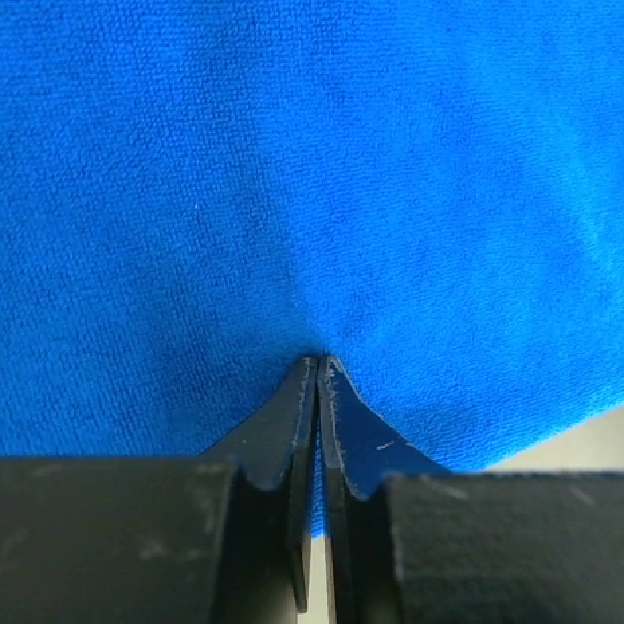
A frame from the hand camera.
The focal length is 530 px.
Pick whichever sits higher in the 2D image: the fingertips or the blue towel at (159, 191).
the blue towel at (159, 191)
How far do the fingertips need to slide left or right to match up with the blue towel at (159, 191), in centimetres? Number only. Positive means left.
3.7
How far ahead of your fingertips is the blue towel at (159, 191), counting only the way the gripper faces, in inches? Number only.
0.6
